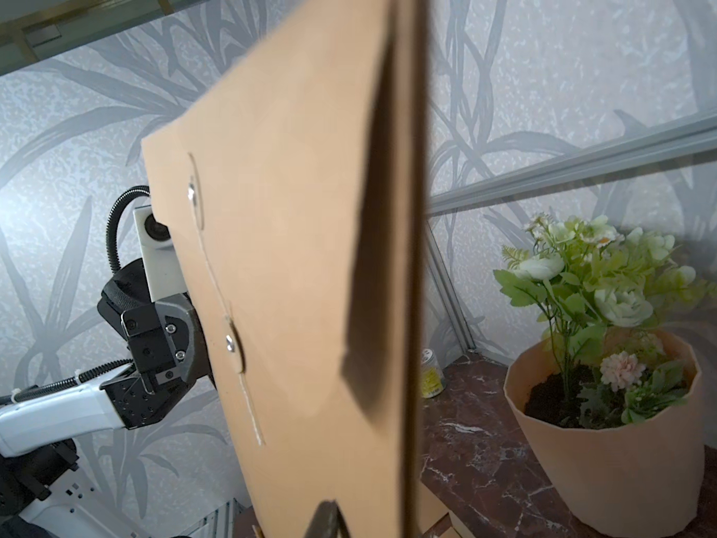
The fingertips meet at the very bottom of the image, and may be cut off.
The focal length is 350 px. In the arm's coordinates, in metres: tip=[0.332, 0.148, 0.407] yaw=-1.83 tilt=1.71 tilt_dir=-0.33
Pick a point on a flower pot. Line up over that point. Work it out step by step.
Flower pot: pixel (626, 474)
Where the gripper would land: (362, 515)
Offset right in the image ≈ 0.172 m
Offset up in the image ≈ 0.228 m
Image right, in the arm's axes = (cos(yaw), sin(yaw)) = (cos(-1.83), sin(-1.83)) = (-0.256, -0.967)
Image up, in the arm's axes = (-sin(yaw), cos(yaw)) = (0.967, -0.256)
Move = offset right * image right + offset up * image up = 0.172 * (-0.256, -0.967) + 0.228 * (0.967, -0.256) = (0.176, -0.225) m
New position = tip + move = (0.332, 0.148) + (0.176, -0.225) = (0.508, -0.077) m
Distance to move = sqrt(0.176^2 + (-0.225)^2) = 0.286 m
Lined up before moving (within 0.02 m)? 0.286 >= 0.02, so no
